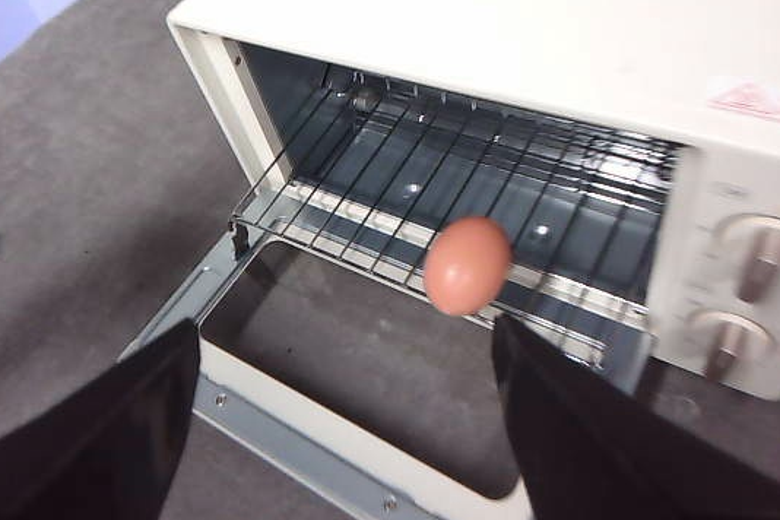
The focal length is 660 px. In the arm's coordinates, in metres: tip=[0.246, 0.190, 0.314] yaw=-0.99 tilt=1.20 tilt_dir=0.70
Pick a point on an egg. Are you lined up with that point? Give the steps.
Egg: at (468, 263)
Where the gripper would land, going straight down: below the image
Offset right in the image ≈ 0.018 m
Offset up in the image ≈ 0.162 m
Image right, in the arm's axes = (cos(yaw), sin(yaw)) = (cos(-0.99), sin(-0.99)) = (0.549, -0.836)
Image up, in the arm's axes = (-sin(yaw), cos(yaw)) = (0.836, 0.549)
Move = offset right · image right + offset up · image up = 0.018 · (0.549, -0.836) + 0.162 · (0.836, 0.549) = (0.145, 0.074) m
New position = tip + move = (0.246, 0.190) + (0.145, 0.074) = (0.391, 0.264) m
Distance to move = √(0.145² + 0.074²) = 0.163 m
Lined up (within 0.02 m)? 0.163 ≥ 0.02, so no
